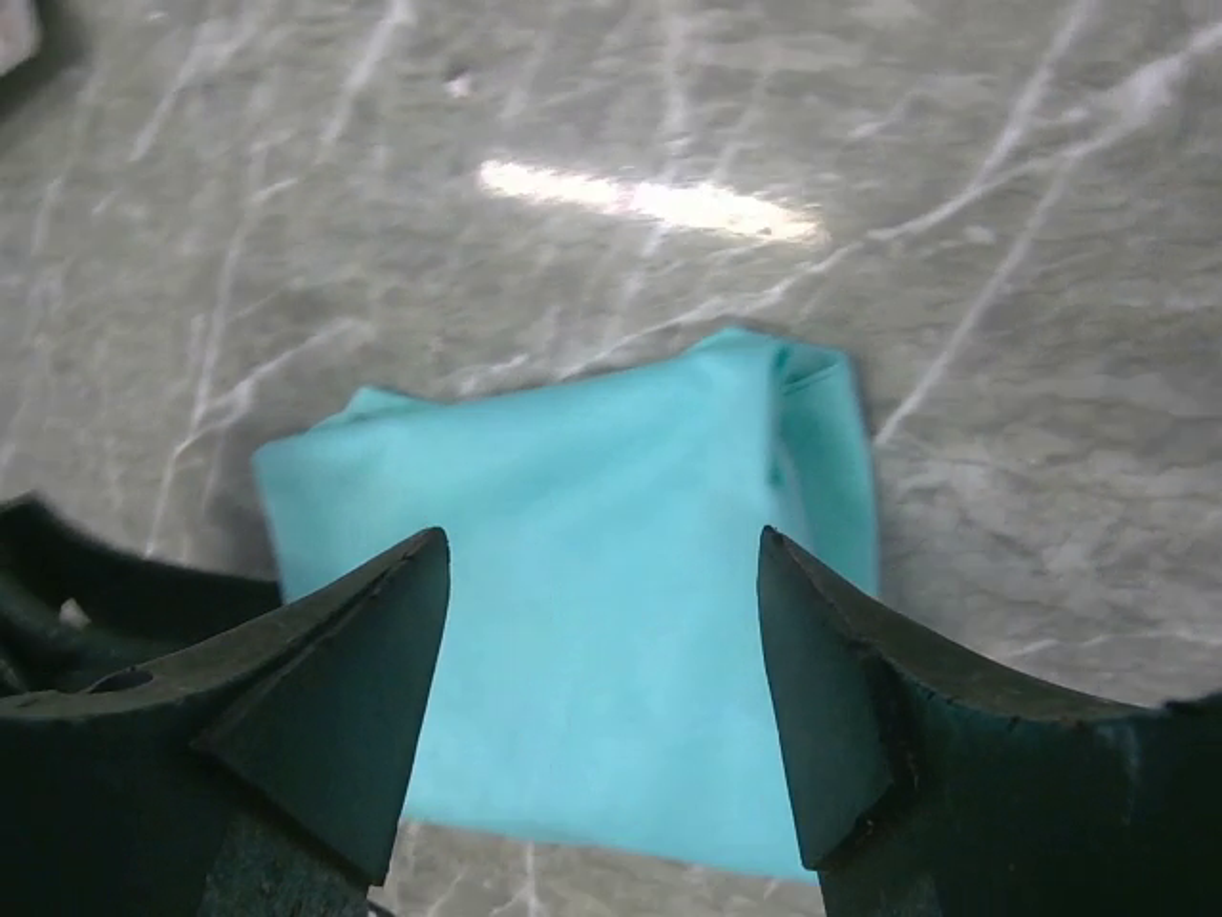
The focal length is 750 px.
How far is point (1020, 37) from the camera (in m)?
0.218
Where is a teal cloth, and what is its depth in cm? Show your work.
Position in the image: (600, 715)
Endpoints: (550, 386), (627, 849)
Size in the image = √((627 − 550)² + (849 − 386)²) = 469 px
True size ≈ 17.1 cm
Distance = focal length × true size ÷ size in the image = 750 × 17.1 ÷ 469 = 27.3 cm
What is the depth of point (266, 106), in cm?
33.3
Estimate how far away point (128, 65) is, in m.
0.363
